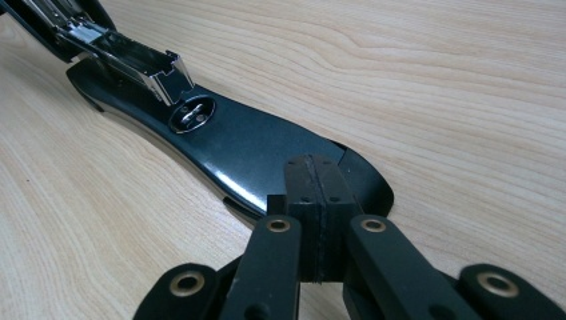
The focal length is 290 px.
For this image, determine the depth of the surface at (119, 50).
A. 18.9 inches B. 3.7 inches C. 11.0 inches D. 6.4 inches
D.

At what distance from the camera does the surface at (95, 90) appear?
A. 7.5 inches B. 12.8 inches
A.

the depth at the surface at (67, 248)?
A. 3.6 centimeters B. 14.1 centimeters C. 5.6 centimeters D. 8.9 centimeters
B.

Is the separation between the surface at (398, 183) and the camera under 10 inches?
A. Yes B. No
A.

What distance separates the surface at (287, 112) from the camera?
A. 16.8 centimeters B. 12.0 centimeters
A.

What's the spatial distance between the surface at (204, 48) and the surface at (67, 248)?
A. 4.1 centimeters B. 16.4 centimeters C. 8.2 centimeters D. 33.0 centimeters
B.

